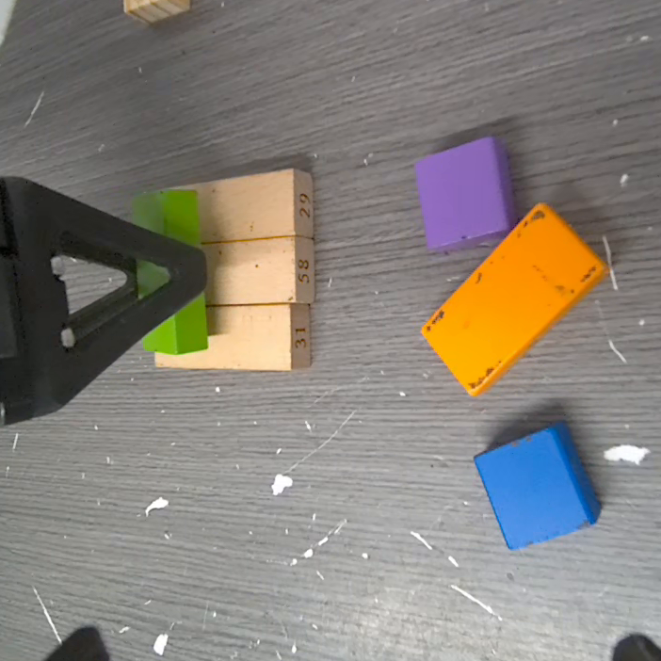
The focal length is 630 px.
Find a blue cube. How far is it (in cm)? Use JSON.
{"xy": [539, 489], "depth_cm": 19.9}
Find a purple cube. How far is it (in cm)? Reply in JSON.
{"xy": [463, 178], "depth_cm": 21.3}
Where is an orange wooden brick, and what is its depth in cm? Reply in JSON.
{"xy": [539, 272], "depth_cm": 20.1}
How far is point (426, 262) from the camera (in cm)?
23.6
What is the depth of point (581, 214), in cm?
20.9
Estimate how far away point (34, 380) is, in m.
0.187
